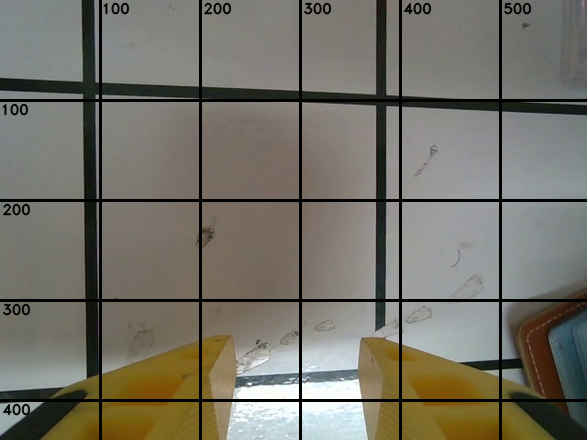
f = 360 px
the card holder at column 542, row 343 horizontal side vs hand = right
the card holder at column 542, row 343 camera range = 13.3 centimetres
